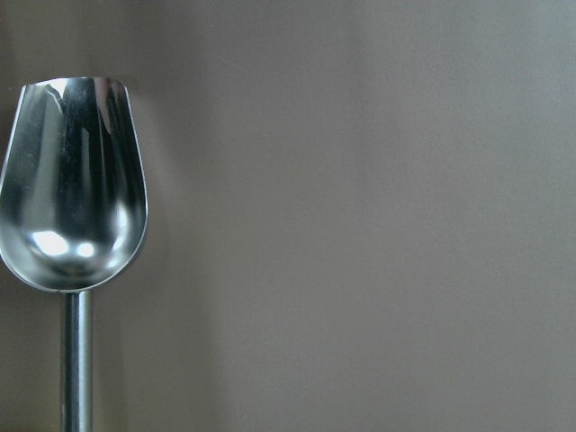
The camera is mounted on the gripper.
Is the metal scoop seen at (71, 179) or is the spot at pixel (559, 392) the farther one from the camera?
spot at pixel (559, 392)
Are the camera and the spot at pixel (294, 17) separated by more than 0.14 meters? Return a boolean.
True
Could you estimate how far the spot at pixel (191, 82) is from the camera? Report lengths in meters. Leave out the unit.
0.297
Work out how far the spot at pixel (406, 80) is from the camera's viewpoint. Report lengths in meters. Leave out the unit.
0.300
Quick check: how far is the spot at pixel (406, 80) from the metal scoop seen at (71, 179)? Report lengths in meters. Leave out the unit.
0.242
